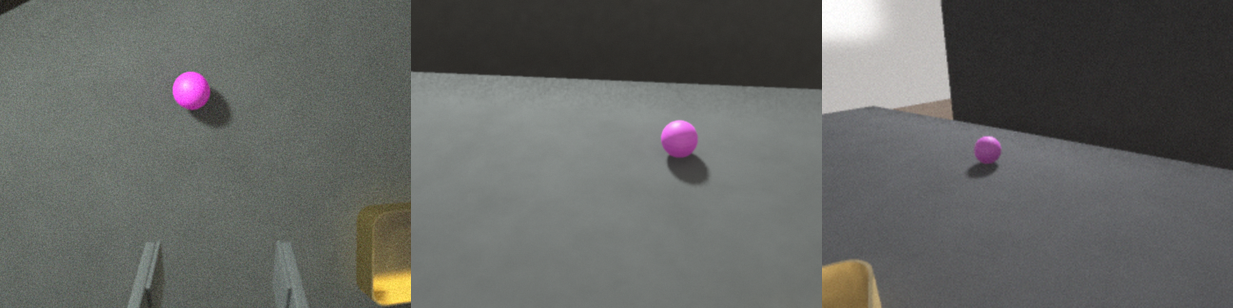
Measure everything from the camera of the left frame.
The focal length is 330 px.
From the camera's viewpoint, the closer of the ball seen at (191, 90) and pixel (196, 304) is the ball seen at (191, 90).
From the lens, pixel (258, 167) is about 0.430 meters away.
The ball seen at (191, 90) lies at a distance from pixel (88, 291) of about 0.279 meters.
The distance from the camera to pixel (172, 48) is 0.406 meters.
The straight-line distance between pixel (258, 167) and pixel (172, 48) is 0.184 meters.
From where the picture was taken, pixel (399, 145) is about 0.452 meters away.
